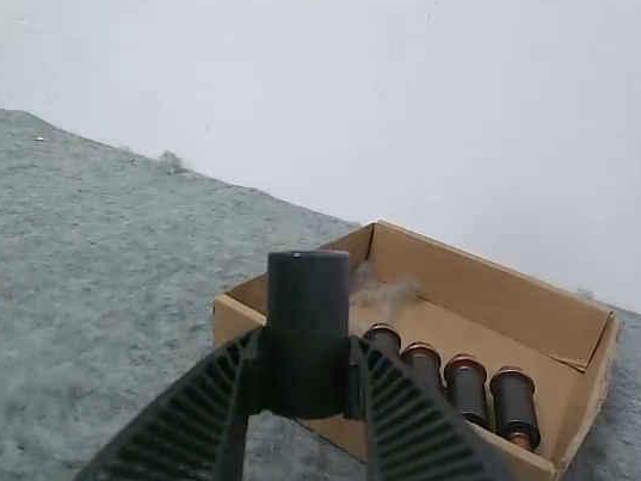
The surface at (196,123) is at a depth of 584 mm.
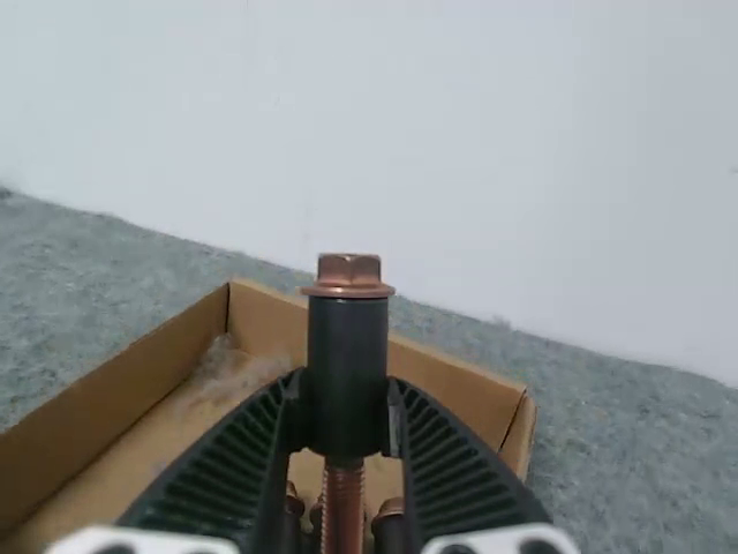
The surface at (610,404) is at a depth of 323 mm.
